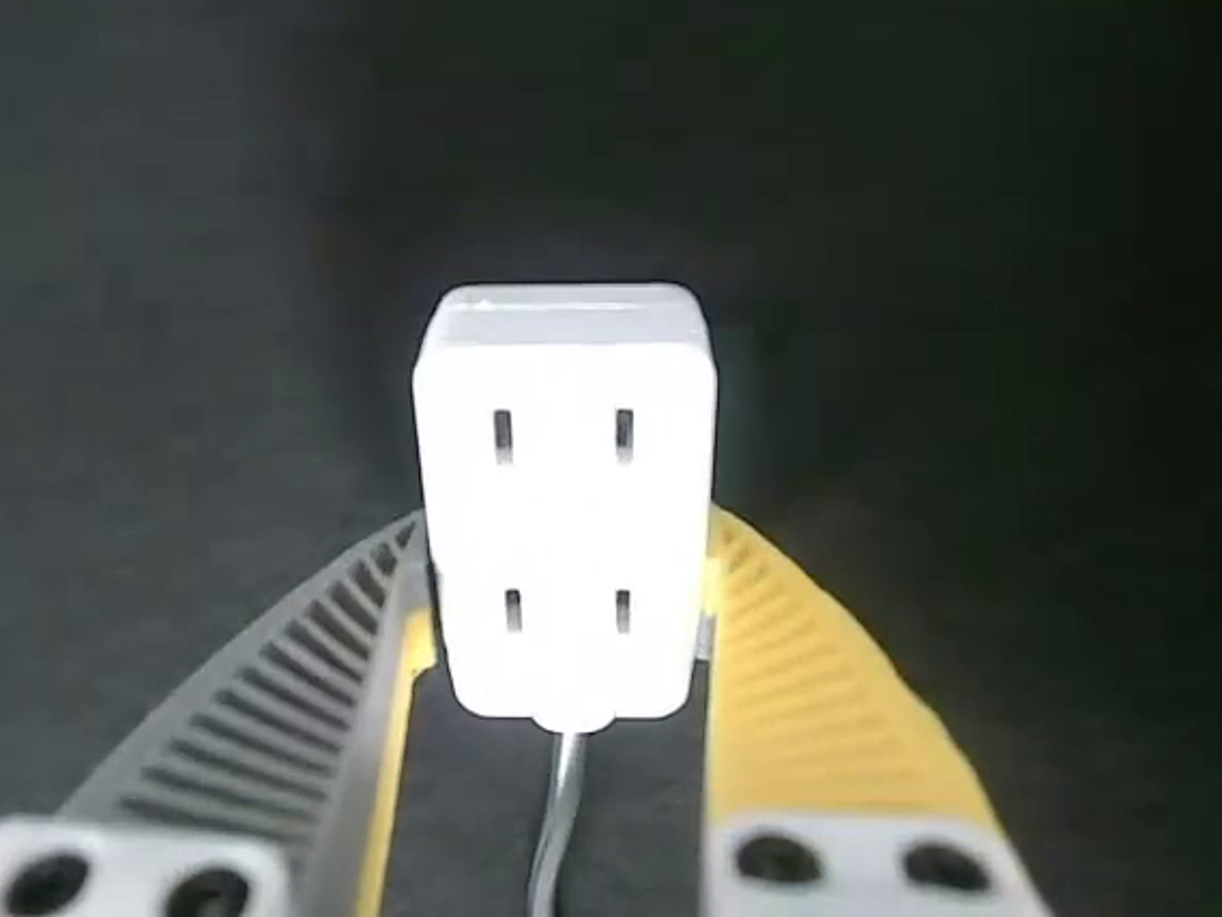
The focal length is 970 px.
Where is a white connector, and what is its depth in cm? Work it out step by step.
Pixel: (563, 400)
Opposite edges: (425, 510), (706, 506)
Size in the image = √((706 - 425)² + (510 - 506)²) = 281 px
True size ≈ 3.3 cm
Distance from the camera = focal length · true size / size in the image = 970 · 3.3 / 281 = 11.4 cm
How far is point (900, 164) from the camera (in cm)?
12.8
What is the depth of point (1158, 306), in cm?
13.5
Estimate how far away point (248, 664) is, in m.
0.098
